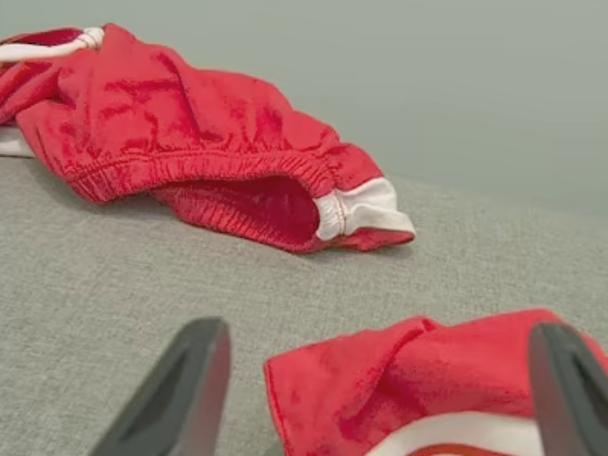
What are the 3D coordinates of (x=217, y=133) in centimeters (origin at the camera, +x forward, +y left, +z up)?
(35.9, 4.0, 4.4)

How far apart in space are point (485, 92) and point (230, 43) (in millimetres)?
250

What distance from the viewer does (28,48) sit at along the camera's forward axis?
0.434 metres

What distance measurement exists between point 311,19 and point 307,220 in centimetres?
42.1

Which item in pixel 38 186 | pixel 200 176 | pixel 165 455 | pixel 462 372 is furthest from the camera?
pixel 38 186

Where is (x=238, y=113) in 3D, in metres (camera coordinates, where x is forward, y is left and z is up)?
(0.369, 0.030, 0.055)

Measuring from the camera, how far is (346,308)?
31.1 cm

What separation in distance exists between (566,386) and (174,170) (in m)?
0.284

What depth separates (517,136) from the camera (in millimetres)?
724

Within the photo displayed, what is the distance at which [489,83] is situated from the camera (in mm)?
707

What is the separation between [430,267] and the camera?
1.143 ft

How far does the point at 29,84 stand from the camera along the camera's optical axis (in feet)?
1.369

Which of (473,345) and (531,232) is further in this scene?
(531,232)

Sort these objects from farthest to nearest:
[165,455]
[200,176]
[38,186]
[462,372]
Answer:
[38,186] → [200,176] → [462,372] → [165,455]

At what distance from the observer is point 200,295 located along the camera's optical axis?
30.9 cm

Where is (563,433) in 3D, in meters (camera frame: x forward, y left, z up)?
(0.086, -0.031, -0.025)

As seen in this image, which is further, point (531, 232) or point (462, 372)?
point (531, 232)

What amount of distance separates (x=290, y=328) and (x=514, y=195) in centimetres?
51.4

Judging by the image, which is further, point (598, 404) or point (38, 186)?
point (38, 186)

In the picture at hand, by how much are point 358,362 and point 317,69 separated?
0.565 metres

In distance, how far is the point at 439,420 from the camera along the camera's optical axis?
20.0cm

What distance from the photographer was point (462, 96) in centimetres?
71.8

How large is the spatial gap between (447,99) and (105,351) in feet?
1.719
